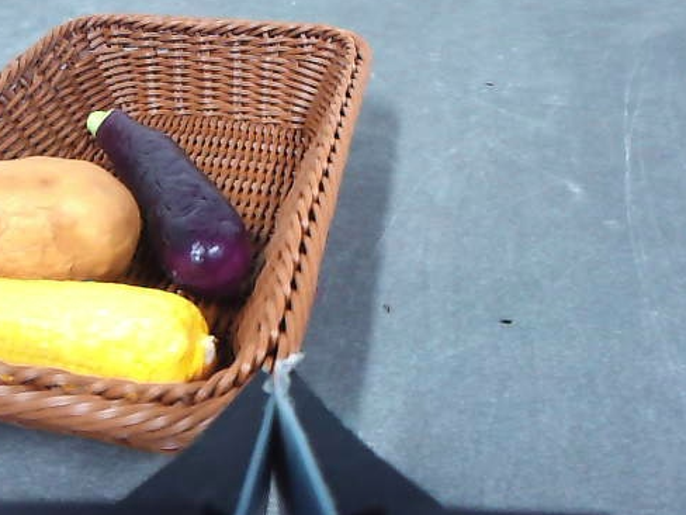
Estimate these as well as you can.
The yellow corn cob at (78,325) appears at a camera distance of 21.5 cm.
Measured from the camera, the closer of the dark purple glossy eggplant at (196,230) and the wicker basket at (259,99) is the dark purple glossy eggplant.
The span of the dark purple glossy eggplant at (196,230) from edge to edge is 3.2 cm.
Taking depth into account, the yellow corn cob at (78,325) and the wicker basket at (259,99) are 22.8 cm apart.
